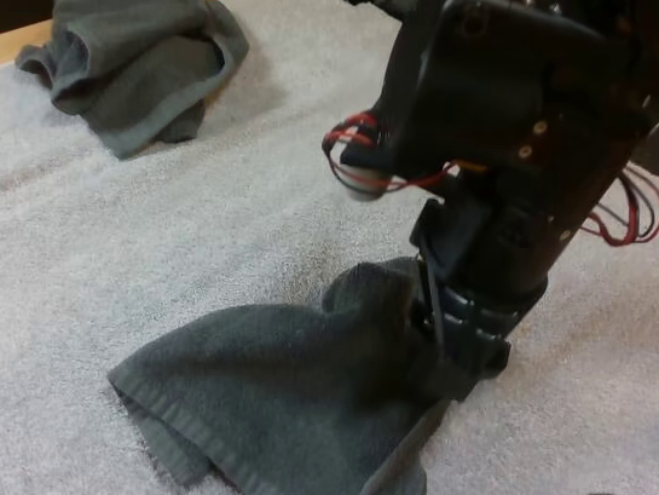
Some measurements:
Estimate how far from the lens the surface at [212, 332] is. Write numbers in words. Forty-two centimetres
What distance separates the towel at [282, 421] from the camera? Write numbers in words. Thirty-nine centimetres
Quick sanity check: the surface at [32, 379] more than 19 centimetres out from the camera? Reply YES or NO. YES
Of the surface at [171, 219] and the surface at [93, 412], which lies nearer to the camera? The surface at [93, 412]
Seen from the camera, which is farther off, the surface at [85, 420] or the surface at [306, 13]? The surface at [306, 13]
